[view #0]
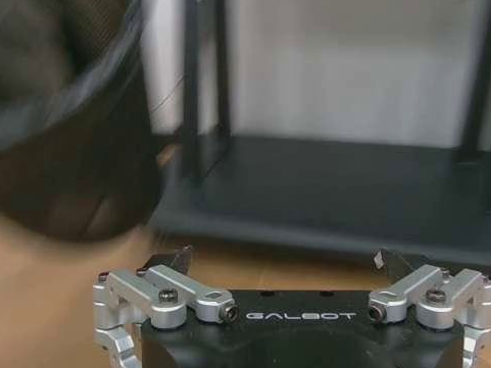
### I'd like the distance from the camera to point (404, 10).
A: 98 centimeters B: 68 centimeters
B

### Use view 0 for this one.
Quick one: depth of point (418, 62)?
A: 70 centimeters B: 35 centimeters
A

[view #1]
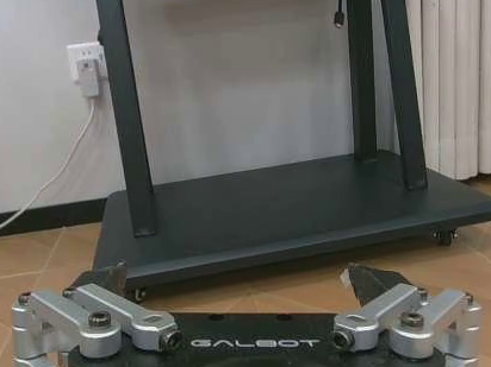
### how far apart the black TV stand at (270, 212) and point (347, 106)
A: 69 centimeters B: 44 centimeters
B

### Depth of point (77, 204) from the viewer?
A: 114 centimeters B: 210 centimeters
A

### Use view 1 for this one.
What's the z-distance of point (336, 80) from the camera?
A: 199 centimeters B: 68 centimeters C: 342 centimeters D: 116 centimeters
D

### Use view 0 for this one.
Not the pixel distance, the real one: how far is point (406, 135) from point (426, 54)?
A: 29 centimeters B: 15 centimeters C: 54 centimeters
B

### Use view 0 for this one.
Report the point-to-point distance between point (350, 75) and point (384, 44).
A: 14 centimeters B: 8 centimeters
B

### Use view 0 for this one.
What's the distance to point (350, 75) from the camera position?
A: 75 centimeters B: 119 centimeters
A

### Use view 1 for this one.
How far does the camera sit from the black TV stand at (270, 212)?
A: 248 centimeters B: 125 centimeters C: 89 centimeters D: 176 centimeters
C

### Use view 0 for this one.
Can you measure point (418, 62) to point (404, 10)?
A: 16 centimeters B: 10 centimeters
B

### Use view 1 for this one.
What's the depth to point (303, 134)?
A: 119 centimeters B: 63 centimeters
A

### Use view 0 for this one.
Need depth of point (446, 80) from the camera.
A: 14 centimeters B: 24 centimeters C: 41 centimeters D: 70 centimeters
D

